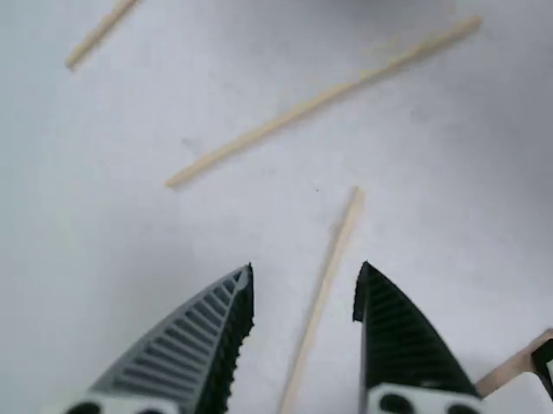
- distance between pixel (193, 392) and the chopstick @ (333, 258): 15.9 centimetres
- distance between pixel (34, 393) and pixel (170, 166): 23.6 centimetres
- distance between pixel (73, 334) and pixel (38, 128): 15.7 centimetres
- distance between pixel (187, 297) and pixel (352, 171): 14.0 centimetres
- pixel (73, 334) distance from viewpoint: 30.1 centimetres
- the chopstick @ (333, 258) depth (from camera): 23.1 centimetres
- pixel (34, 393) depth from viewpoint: 32.5 centimetres
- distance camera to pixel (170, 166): 25.6 centimetres
